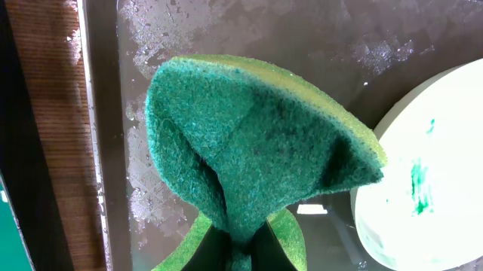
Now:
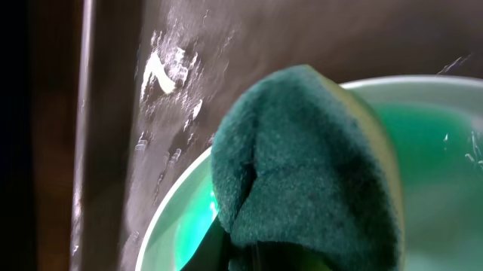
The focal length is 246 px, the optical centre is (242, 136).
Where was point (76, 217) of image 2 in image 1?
[98, 184]
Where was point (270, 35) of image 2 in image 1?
[206, 47]
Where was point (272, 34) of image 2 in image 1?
[207, 46]
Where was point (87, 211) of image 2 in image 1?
[104, 179]
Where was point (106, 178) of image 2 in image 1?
[110, 156]
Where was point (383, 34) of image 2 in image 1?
[271, 41]
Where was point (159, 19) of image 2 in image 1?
[129, 43]
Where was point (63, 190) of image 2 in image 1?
[74, 172]
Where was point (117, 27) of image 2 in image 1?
[102, 53]
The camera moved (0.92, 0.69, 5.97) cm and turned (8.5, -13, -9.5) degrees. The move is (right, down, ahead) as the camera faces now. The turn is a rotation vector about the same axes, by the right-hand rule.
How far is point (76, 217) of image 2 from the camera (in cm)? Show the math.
In image 1: (98, 184)
Lens distortion: small
Corrected for the turn = (98, 184) rotated by (-8.5, 13, 9.5) degrees = (154, 198)
Shift in x = 154 - 76 = 78 px
Pixels from centre = 154 - 242 = -88 px
Depth = (focal length * move right - pixels from centre * move ahead) / shift = (246 * 0.92 - (-88) * 5.97) / 78 = (226.32 - (-525.36)) / 78 = 751.68 / 78 = 9.6 cm
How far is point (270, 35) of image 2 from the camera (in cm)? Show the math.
In image 1: (206, 47)
Lens distortion: small
Corrected for the turn = (206, 47) rotated by (-8.5, 13, 9.5) degrees = (274, 87)
Shift in y = 87 - 35 = 52 px
Pixels from centre = 87 - 136 = -49 px
Depth = (focal length * move down - pixels from centre * move ahead) / shift = (246 * 0.69 - (-49) * 5.97) / 52 = (169.74 - (-292.53)) / 52 = 462.27 / 52 = 8.9 cm
